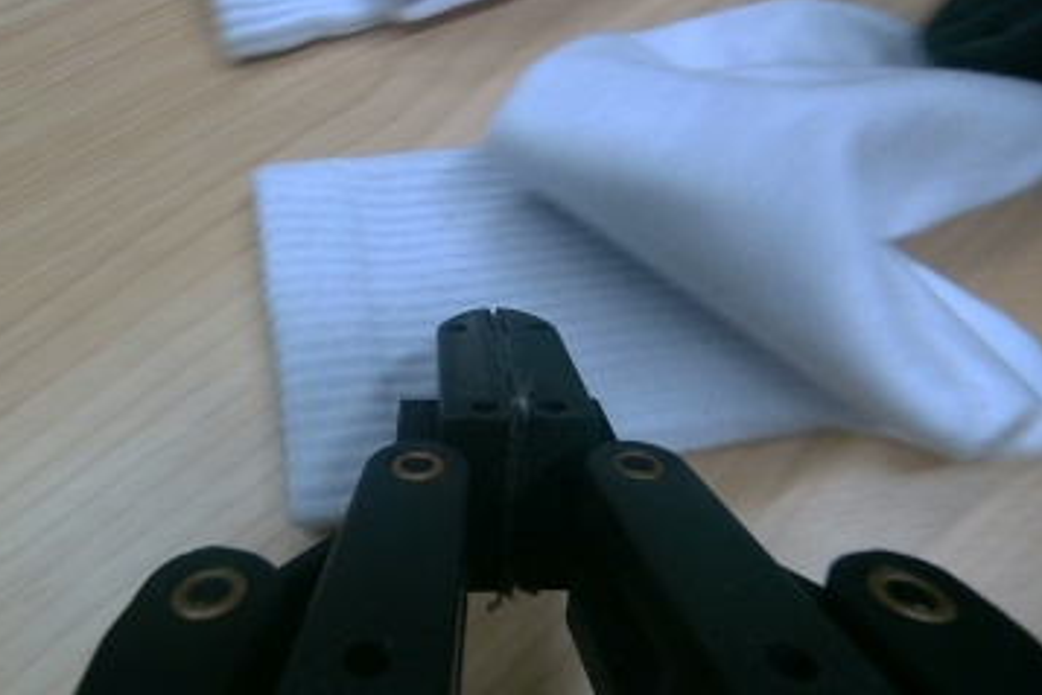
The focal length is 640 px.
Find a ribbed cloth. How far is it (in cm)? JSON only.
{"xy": [707, 162], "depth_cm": 10.7}
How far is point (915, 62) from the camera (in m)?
0.132
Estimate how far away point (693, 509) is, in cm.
6.5
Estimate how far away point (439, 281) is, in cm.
11.1
